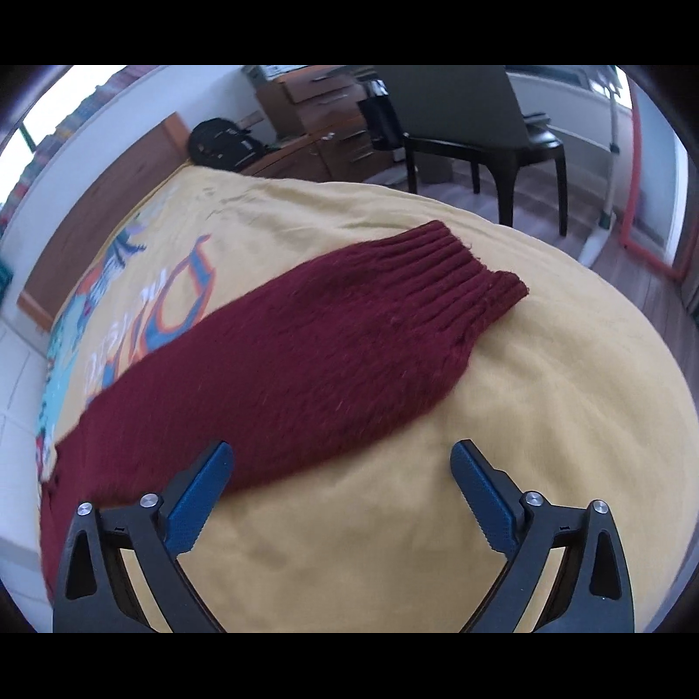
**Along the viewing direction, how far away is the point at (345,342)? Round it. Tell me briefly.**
Maybe 0.16 meters.

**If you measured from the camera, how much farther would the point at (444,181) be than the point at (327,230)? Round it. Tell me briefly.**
Estimated 0.95 meters.

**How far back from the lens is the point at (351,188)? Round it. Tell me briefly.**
Estimated at 0.30 meters.

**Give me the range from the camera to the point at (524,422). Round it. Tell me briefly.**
That's 0.11 meters.

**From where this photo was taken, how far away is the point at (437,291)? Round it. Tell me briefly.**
Its depth is about 0.16 meters.

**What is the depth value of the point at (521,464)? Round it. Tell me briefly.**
The point at (521,464) sits about 0.10 meters away.

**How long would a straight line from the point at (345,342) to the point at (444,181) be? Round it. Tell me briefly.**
I get 1.55 meters.

